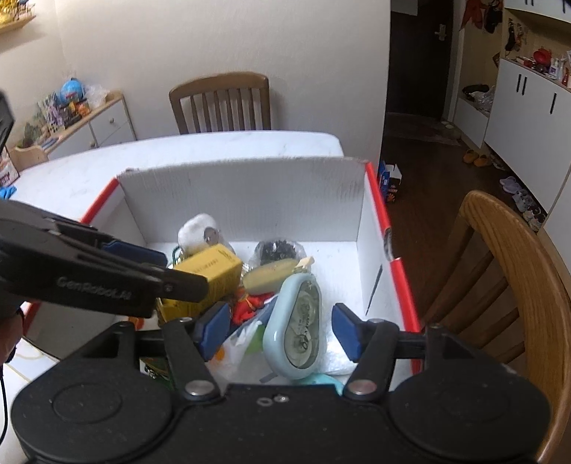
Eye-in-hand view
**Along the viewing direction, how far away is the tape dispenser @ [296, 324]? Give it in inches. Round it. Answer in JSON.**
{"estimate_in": 7}

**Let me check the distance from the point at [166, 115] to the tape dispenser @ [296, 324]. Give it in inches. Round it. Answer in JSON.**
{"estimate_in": 54}

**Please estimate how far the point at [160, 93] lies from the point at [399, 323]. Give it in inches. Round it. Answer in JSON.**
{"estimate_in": 56}

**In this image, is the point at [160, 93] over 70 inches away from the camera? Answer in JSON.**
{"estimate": false}

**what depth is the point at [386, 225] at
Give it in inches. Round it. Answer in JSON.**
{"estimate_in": 7}

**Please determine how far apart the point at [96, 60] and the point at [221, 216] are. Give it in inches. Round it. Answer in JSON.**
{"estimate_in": 56}

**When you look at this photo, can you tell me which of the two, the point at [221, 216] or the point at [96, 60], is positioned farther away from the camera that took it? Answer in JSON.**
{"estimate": "point at [96, 60]"}

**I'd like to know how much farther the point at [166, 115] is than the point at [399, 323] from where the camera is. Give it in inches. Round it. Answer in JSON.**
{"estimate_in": 42}

